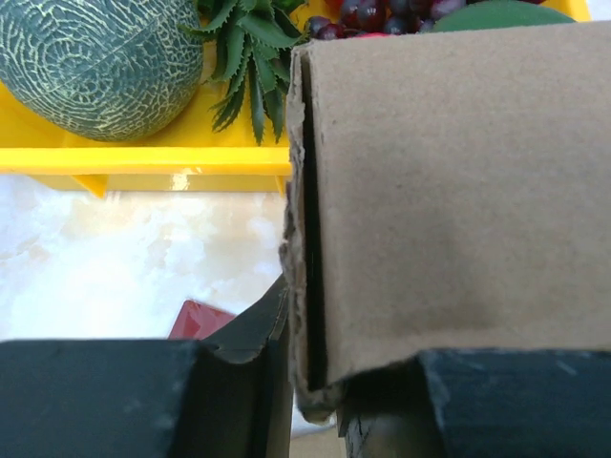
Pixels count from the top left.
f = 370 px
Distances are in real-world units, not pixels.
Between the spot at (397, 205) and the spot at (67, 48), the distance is 20.0 centimeters.
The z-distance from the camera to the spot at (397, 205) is 6.2 centimeters.
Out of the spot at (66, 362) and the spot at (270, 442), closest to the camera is the spot at (66, 362).
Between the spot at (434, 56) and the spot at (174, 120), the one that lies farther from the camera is the spot at (174, 120).
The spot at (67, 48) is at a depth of 18.2 centimeters.
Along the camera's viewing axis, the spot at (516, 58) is 7.8 centimeters out.
